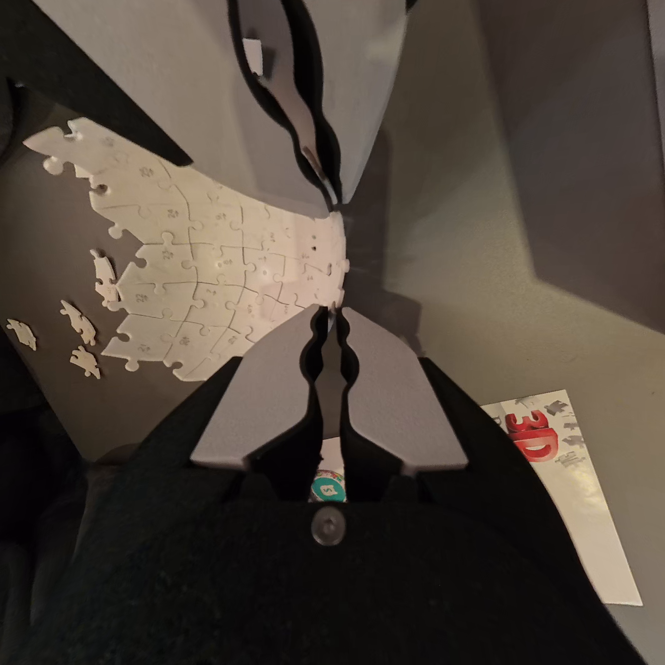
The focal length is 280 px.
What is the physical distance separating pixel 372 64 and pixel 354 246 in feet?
0.301

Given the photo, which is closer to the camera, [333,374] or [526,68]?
[526,68]

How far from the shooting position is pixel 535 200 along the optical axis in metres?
0.123

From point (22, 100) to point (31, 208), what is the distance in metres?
0.078

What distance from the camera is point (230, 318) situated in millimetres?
173

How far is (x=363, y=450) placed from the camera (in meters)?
0.068

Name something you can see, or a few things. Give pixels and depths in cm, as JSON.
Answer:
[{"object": "grey table", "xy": [504, 287], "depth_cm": 13.8}]

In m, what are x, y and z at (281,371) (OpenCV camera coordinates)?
(-0.016, 0.012, 0.088)

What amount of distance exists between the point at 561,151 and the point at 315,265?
0.115 m

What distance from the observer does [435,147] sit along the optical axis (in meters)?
0.130

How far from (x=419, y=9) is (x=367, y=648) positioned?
7.71 inches

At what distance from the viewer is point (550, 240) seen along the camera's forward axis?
126 mm

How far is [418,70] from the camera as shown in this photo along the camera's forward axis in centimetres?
12.3

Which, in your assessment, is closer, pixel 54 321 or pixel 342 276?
pixel 342 276

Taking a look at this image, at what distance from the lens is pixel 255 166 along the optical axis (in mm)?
75

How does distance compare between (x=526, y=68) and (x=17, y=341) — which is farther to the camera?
(x=17, y=341)

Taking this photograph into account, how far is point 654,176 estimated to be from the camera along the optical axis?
0.356 ft

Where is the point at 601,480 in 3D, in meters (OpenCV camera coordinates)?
(0.145, 0.080, 0.151)
